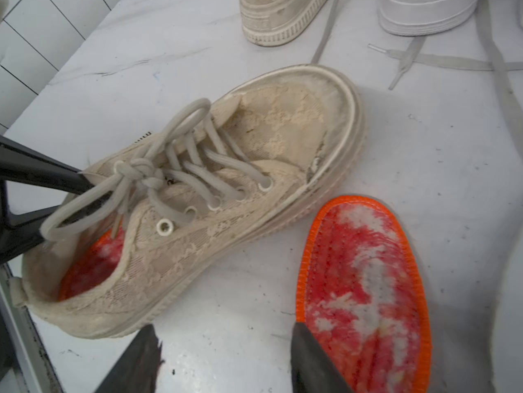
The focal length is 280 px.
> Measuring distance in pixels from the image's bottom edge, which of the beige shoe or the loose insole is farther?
The beige shoe
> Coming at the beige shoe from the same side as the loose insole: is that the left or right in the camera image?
Right
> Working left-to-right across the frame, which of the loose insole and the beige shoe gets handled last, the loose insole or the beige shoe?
The loose insole
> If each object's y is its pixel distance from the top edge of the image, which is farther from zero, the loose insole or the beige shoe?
The loose insole
